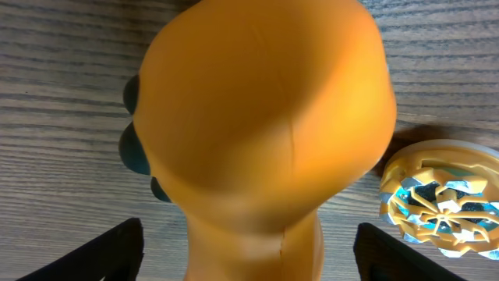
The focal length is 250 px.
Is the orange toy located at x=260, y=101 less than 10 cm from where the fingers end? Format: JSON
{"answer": true}

